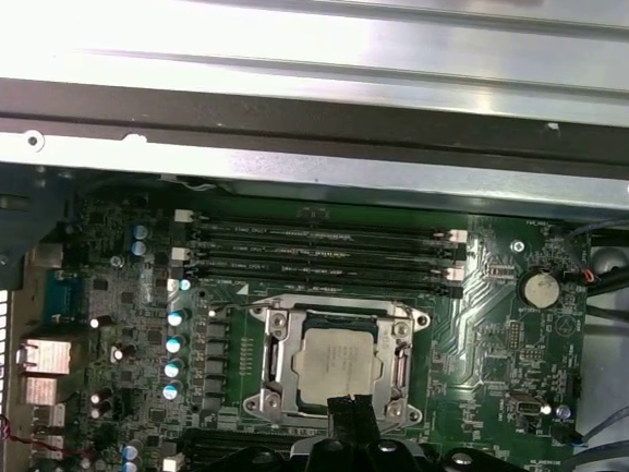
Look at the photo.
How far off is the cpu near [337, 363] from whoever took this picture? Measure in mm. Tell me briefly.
That's 238 millimeters.
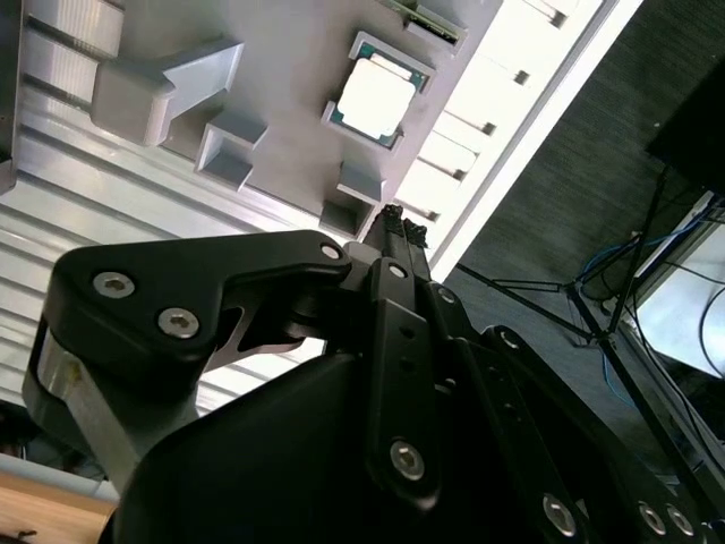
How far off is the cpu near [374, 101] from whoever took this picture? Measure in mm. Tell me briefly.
That's 300 millimeters.
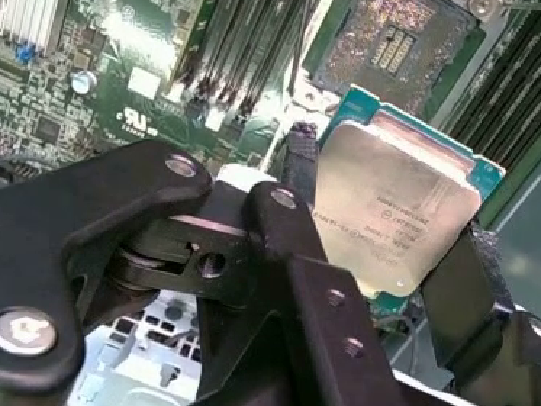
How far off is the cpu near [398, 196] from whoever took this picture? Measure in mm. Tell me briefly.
That's 141 millimeters.
